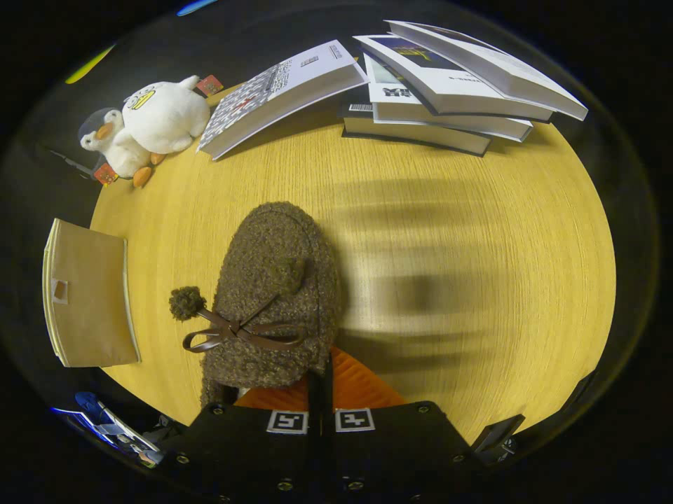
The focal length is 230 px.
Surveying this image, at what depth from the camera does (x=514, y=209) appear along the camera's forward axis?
0.19 meters

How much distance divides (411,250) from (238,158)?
262 mm

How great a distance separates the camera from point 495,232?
7.53 inches

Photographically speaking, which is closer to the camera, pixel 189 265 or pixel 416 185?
pixel 416 185

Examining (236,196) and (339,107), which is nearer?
(339,107)

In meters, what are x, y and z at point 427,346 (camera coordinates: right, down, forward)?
(0.084, 0.097, 0.182)

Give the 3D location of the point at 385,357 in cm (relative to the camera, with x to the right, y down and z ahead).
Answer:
(4.6, 11.0, 18.8)

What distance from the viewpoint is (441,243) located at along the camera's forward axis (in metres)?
0.20

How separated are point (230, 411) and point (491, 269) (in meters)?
0.23

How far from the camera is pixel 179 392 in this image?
222 millimetres

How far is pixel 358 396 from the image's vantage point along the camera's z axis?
0.271 ft

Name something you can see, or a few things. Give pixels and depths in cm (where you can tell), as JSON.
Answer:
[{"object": "desk", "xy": [461, 231], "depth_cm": 19.9}, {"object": "brown fuzzy shoe", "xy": [275, 294]}]

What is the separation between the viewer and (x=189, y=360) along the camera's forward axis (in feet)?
0.75

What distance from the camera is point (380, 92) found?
15.8cm

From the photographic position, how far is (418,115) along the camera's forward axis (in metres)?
0.17

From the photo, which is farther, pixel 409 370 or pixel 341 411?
pixel 409 370

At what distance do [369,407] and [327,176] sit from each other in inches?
9.35

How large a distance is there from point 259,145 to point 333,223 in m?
0.18
